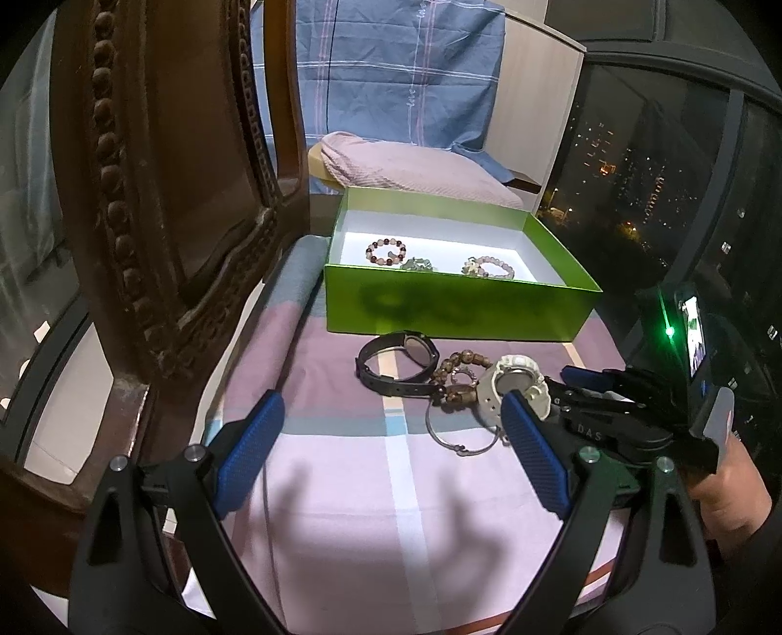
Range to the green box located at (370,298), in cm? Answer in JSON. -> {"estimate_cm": 24.6}
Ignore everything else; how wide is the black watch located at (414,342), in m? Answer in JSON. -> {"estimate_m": 0.065}
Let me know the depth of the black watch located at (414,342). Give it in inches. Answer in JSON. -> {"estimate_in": 9.8}
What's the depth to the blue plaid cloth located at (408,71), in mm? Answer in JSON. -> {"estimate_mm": 773}
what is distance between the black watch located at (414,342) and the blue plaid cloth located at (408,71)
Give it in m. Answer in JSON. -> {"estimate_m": 0.983}
